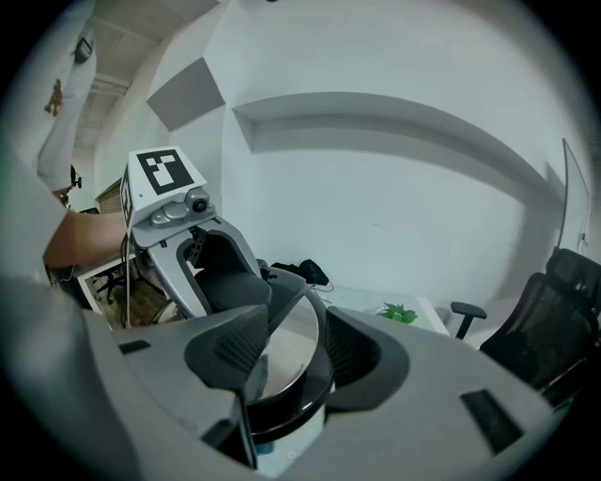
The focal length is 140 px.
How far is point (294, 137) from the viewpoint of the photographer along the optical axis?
52.5 centimetres

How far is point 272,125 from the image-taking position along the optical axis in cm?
52.8

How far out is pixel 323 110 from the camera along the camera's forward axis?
1.419 ft

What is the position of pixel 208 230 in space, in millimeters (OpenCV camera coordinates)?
(-109, -9, 151)

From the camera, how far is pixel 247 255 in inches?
6.85

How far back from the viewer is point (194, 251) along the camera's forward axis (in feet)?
0.494

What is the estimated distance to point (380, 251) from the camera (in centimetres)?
56.4

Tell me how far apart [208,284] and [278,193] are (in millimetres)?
536

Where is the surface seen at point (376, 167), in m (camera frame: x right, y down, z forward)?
(0.298, -0.277, 0.486)

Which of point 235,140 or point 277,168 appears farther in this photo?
point 277,168

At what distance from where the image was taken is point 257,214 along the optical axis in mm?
655

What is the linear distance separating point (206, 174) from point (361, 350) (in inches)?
25.05

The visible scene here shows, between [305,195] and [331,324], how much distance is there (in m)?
0.544

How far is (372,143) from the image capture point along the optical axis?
462 mm

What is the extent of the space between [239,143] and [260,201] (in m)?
0.269

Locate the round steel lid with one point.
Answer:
(286, 348)

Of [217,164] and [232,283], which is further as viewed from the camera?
[217,164]

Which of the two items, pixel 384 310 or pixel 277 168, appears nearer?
pixel 384 310
